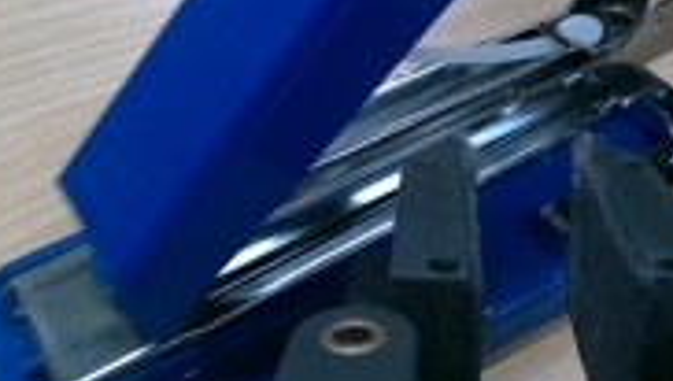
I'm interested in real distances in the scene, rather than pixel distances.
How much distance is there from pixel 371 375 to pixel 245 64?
45 millimetres

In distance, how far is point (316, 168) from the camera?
12.2cm

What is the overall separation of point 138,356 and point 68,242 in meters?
0.030

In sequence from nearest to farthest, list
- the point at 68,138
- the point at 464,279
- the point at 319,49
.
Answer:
the point at 464,279
the point at 319,49
the point at 68,138

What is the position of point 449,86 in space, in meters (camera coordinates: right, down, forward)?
(0.019, -0.017, 0.133)

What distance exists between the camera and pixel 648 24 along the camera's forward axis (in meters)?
0.135

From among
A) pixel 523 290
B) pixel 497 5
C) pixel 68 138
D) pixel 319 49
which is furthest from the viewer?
pixel 497 5

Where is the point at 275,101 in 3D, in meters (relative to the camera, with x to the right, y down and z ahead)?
(-0.007, -0.010, 0.094)

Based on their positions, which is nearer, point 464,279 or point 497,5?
point 464,279

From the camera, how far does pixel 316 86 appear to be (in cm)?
9.5

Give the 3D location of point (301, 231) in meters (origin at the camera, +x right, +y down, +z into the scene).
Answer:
(-0.005, 0.006, 0.119)

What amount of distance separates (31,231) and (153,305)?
6.0 cm

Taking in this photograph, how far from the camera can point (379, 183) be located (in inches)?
4.58

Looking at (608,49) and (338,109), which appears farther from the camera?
(608,49)

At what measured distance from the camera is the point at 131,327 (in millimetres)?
115

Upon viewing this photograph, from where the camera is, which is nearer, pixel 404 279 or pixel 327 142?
pixel 404 279

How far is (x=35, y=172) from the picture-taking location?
0.167 metres

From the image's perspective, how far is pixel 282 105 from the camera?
0.095 m

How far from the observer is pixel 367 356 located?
0.066m

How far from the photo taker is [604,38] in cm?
13.3

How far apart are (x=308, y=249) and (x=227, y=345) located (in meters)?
0.018

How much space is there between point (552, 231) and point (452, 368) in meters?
0.055

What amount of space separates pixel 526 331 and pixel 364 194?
3.7 cm
